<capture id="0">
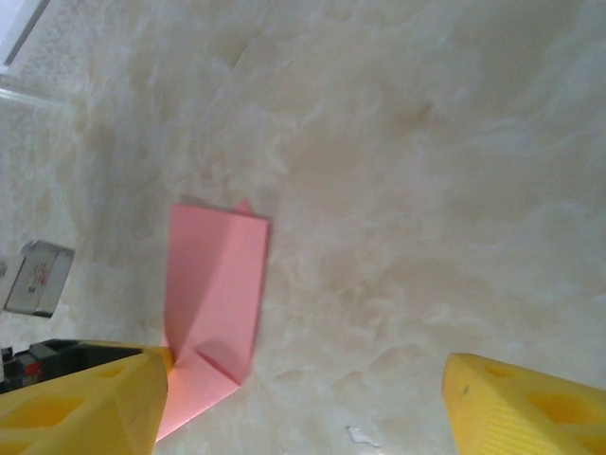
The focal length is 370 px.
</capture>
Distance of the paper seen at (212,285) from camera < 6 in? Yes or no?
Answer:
No
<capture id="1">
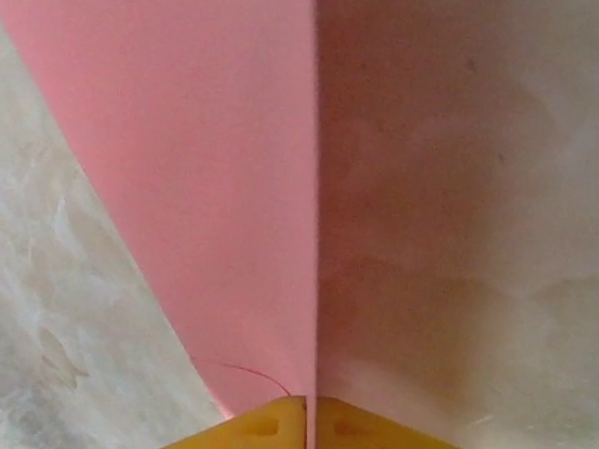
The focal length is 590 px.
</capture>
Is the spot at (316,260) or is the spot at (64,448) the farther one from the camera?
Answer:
The spot at (64,448)
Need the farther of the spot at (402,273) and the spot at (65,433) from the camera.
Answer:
The spot at (65,433)
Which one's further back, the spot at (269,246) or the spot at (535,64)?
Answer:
The spot at (269,246)
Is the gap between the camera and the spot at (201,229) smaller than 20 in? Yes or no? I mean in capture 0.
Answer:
Yes
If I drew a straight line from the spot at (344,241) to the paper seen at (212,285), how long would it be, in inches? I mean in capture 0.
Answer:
Approx. 4.3 in
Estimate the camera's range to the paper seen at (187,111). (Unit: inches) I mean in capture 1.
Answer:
Approx. 3.9 in
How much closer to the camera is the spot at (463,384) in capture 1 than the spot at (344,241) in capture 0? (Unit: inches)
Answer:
3.8 in
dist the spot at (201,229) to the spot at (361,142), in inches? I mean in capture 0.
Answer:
Approx. 5.4 in
